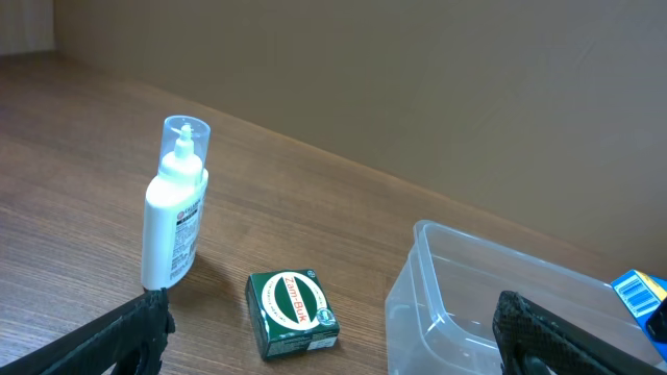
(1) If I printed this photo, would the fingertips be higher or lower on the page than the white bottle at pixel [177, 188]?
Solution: lower
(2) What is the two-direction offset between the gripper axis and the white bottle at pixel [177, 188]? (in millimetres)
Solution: 106 millimetres to the left; 29 millimetres down
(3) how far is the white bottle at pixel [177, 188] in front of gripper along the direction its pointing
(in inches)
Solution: 5.3 inches
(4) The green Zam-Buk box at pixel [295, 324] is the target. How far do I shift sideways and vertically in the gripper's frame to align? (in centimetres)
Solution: 2.9 centimetres to the left; 13.5 centimetres down
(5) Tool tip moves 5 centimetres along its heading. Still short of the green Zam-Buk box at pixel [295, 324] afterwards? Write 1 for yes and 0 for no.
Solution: 1
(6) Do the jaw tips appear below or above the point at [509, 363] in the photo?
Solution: above
